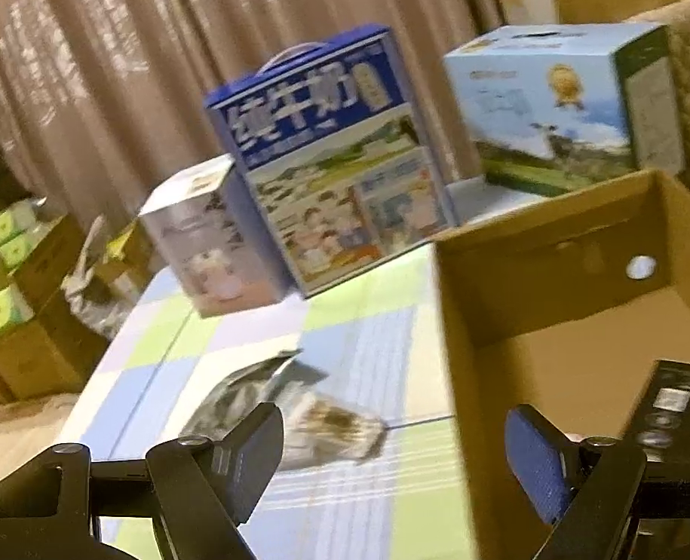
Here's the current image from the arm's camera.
[request] Camera distance of the spot at <319, 29>? Answer in a sentence.
[reply] The photo places the spot at <319, 29> at a depth of 155.6 centimetres.
[request] Distance from camera: which is greater, the spot at <38, 350> or the spot at <474, 190>? Answer in a sentence.
[reply] Out of the spot at <38, 350> and the spot at <474, 190>, the one further from the camera is the spot at <38, 350>.
[request] how much further is the spot at <274, 328> than the spot at <629, 221> from the cam
Answer in a sentence.
[reply] Relative to the camera, the spot at <274, 328> is deeper than the spot at <629, 221> by 26.0 centimetres.
[request] The spot at <319, 29> from the spot at <474, 190>, distance? Answer in a sentence.
[reply] As the crow flies, the spot at <319, 29> to the spot at <474, 190> is 100.2 centimetres.
[request] Estimate, in the real 3D scene, the distance from the spot at <38, 350> to the spot at <335, 466>. Answer in a sentence.
[reply] The estimated distance from the spot at <335, 466> to the spot at <38, 350> is 115.7 centimetres.
